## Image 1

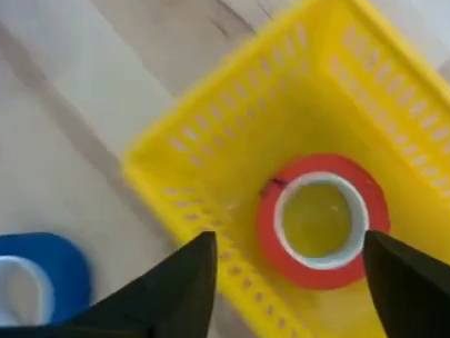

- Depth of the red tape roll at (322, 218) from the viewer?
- 18.6 centimeters
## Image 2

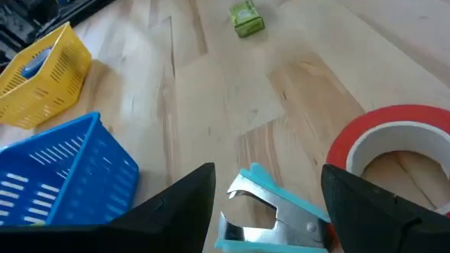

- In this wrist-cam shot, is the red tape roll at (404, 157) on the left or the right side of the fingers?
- Right
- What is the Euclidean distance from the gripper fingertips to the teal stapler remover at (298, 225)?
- 3.8 centimeters
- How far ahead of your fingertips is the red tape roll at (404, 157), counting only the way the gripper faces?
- 2.9 centimeters
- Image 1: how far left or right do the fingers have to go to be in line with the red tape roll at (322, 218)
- Right: 1.9 centimeters
